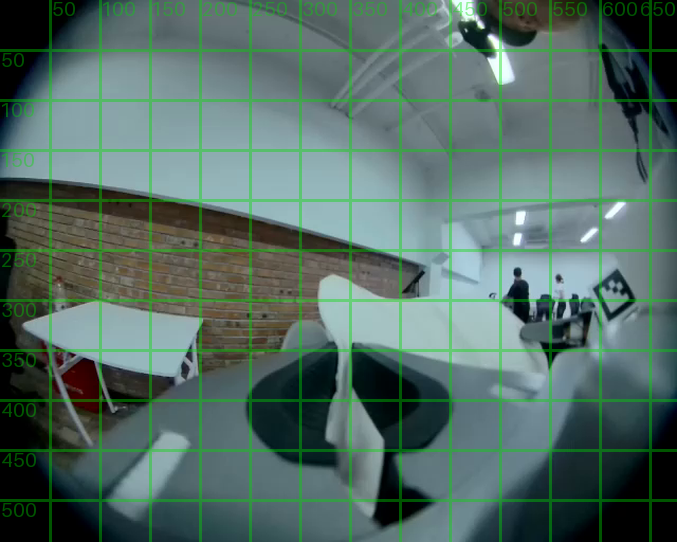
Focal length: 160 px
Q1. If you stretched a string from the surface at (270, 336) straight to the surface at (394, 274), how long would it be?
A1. 57.7 inches.

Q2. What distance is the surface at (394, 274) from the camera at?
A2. 73.1 inches.

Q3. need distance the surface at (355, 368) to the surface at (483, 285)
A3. 264.6 inches.

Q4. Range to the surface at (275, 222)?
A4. 37.9 inches.

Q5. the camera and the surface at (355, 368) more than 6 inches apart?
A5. No.

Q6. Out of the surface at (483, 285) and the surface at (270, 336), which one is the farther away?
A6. The surface at (483, 285).

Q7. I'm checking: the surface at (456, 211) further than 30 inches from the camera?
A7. Yes.

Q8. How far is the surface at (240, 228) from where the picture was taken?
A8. 36.2 inches.

